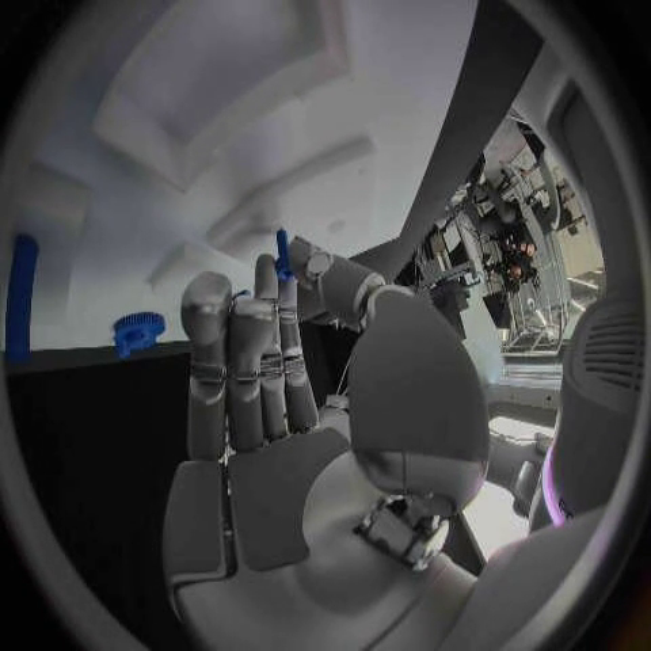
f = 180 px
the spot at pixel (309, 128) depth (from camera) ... 65 mm
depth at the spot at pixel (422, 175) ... 119 mm
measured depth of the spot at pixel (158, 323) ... 156 mm
